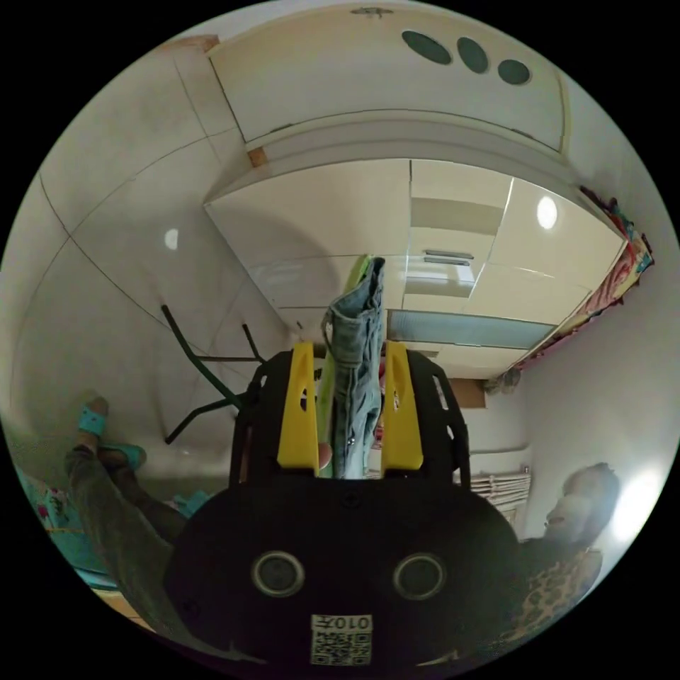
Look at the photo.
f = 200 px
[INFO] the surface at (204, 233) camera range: 0.806 meters
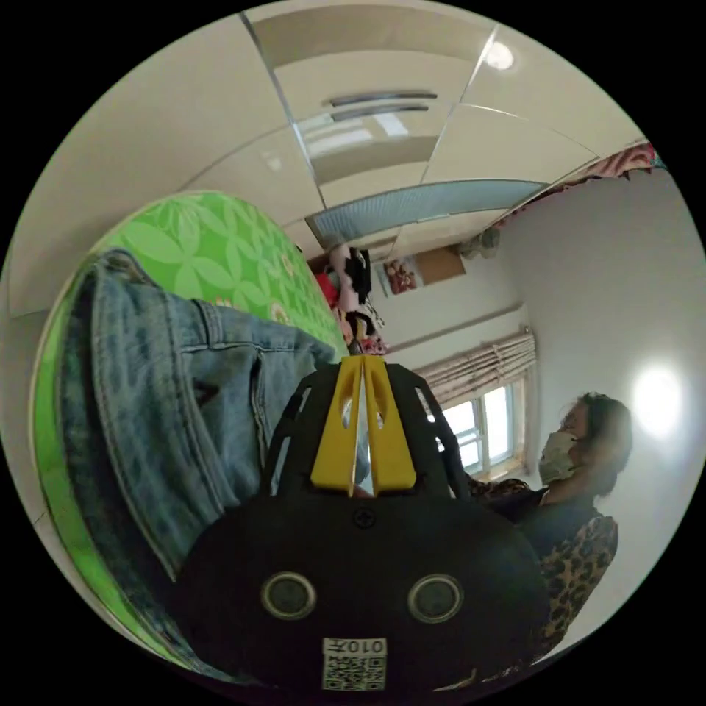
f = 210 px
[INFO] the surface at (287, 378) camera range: 0.254 meters
